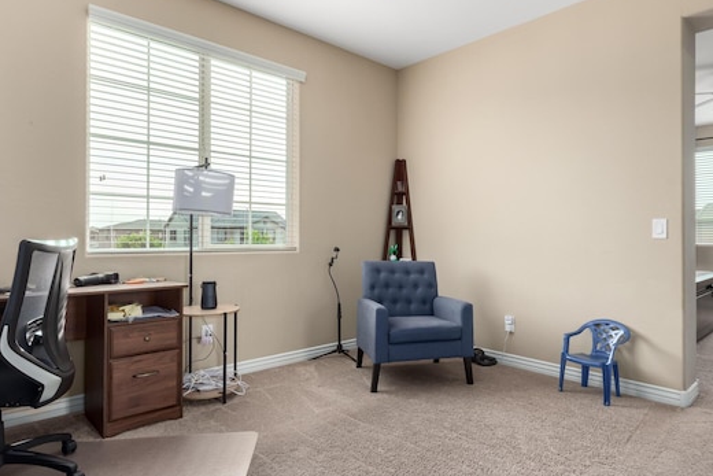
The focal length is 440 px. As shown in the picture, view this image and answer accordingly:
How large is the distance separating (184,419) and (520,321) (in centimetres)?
273

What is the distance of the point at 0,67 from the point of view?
2.65 meters

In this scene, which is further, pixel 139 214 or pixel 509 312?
pixel 509 312

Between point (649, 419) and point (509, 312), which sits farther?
point (509, 312)

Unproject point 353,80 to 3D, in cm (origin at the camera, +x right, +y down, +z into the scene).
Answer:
(-3, -161, 448)

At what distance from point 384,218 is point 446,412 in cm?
236

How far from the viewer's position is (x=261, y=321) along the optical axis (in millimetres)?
3794

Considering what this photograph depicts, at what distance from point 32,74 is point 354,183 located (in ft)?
8.72

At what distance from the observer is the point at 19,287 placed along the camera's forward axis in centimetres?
183

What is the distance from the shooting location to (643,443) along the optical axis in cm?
240

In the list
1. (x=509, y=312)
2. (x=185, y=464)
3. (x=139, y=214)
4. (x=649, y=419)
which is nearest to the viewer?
(x=185, y=464)

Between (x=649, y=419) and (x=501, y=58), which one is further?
(x=501, y=58)

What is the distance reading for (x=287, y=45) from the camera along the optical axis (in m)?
3.97

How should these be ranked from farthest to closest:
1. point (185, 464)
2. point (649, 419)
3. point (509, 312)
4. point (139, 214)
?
point (509, 312), point (139, 214), point (649, 419), point (185, 464)

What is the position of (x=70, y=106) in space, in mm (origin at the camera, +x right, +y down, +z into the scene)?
(-1825, -844, 2878)

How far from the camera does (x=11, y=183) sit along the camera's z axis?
2.69 meters

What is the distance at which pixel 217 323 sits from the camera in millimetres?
3552

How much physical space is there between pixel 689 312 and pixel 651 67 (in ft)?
5.68

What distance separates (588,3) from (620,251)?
195cm

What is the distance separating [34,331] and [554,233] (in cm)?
347

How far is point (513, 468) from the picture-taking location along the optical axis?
2.15 meters

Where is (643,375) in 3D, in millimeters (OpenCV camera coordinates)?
(2045, 974, 3085)

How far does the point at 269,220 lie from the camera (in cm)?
396
